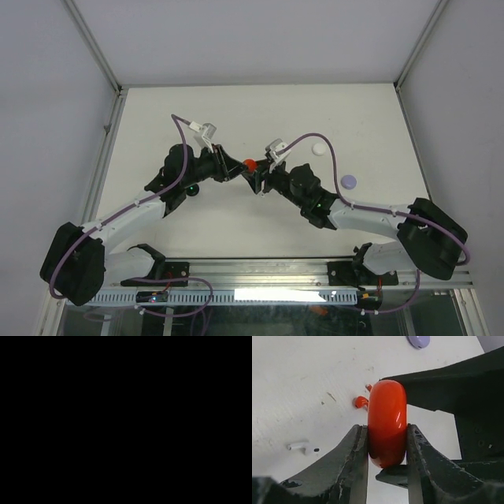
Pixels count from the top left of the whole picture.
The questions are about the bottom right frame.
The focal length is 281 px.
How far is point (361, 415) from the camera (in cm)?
36.8
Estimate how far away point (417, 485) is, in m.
0.074
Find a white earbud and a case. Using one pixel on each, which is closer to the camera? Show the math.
White earbud: pixel (298, 447), depth ≈ 29.3 cm
Case: pixel (387, 411), depth ≈ 13.8 cm
Compare the depths: 13.8 < 29.3
Answer: case
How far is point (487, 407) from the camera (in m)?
0.198
